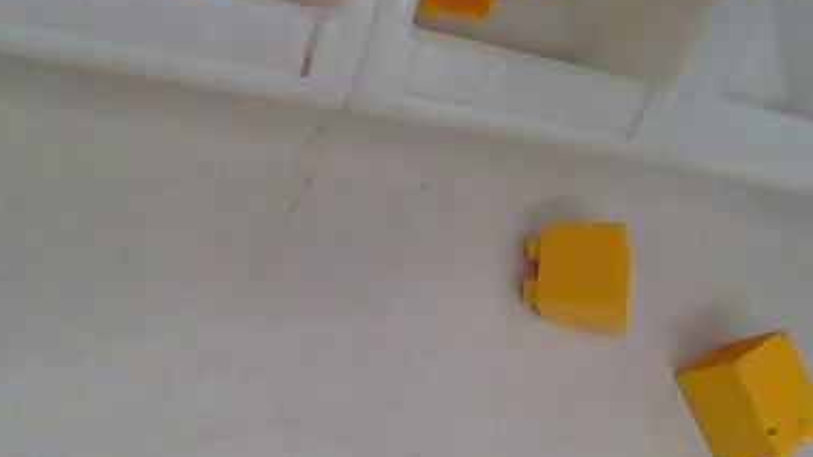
In image coordinates where x increases rightward, what sign, negative or positive, does the horizontal displacement from the yellow brick @ (582, 260) to the yellow lego @ (749, 391) have? Positive
If the yellow brick @ (582, 260) should be pushed away from the yellow lego @ (749, 391), do the fingers go on its right or left side in the camera image? Right
Suppose the image is mirrored top-to-bottom; is the yellow lego @ (749, 391) then positioned lower in it than the yellow brick @ (582, 260)? No
